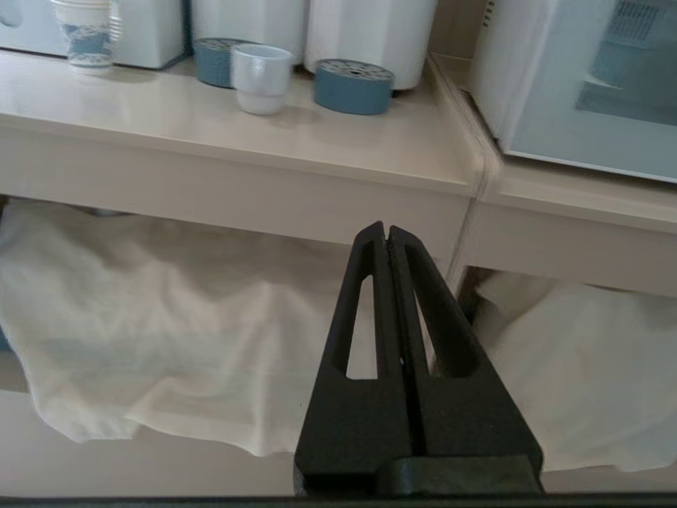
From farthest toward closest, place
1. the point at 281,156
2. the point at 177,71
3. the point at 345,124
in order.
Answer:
the point at 177,71
the point at 345,124
the point at 281,156

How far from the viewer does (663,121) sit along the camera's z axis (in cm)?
53.2

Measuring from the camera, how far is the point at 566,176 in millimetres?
570

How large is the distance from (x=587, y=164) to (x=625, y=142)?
0.153 ft

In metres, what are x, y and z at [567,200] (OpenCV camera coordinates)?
(0.257, -0.060, 0.511)

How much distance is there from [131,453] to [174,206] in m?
0.547

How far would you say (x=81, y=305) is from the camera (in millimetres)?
779

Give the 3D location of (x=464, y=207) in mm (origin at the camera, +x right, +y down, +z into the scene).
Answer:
(144, -53, 523)

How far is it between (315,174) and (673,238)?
1.368ft

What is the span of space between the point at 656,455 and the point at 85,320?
102.6cm

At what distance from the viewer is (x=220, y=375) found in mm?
778

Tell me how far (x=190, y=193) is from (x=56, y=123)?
6.08 inches

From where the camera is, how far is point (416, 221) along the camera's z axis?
1.762 ft

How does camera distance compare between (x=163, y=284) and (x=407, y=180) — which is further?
(x=163, y=284)

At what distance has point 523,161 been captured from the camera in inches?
23.28

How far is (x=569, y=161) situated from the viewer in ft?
1.850

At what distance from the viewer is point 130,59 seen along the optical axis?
2.285 feet

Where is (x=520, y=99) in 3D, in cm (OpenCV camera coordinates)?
(21.4, -18.2, 53.8)

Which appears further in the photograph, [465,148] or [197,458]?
[197,458]

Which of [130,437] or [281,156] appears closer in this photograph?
[281,156]

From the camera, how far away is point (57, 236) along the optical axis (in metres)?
0.810

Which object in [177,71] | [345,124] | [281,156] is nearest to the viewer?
[281,156]

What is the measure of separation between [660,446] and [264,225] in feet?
2.619
